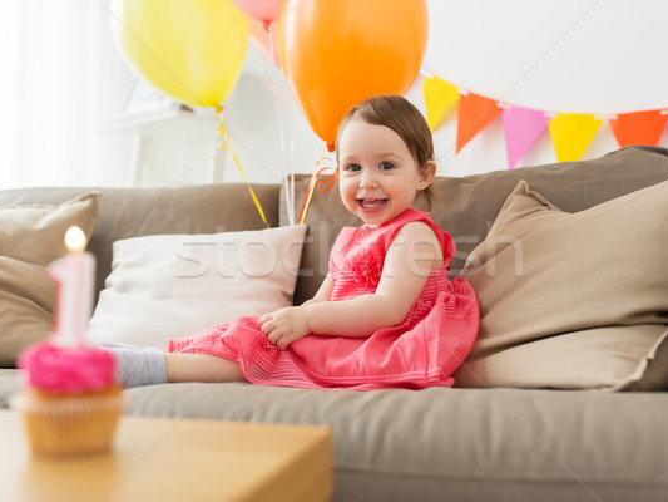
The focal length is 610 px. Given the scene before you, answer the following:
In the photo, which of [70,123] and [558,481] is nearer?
[558,481]

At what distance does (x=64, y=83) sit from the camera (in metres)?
2.70

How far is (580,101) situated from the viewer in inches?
74.0

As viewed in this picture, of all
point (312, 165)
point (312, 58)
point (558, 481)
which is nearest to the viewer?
point (558, 481)

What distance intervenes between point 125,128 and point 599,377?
2412 millimetres

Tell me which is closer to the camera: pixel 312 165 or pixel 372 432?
pixel 372 432

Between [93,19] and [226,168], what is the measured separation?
90cm

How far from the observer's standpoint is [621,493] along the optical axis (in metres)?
0.63

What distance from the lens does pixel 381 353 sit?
1.10 meters

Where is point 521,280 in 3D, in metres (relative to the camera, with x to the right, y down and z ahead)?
(0.35, 0.05, 1.12)

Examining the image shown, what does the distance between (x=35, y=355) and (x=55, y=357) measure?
0.01 metres

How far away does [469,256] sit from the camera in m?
1.35

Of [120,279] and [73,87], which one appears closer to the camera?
[120,279]

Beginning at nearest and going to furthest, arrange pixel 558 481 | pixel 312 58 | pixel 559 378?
pixel 558 481
pixel 559 378
pixel 312 58

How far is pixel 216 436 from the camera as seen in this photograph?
449 mm

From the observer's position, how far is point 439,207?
1450 millimetres

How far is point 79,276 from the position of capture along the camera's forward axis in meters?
0.34

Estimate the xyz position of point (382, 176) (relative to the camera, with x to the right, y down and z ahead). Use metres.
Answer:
(0.10, -0.16, 1.28)

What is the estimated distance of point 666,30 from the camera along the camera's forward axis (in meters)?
1.74

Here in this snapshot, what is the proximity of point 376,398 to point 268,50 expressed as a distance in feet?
4.85

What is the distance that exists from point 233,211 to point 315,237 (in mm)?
282

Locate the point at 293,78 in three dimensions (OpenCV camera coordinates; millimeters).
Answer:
(-98, -424, 1491)

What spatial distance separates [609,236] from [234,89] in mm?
2017
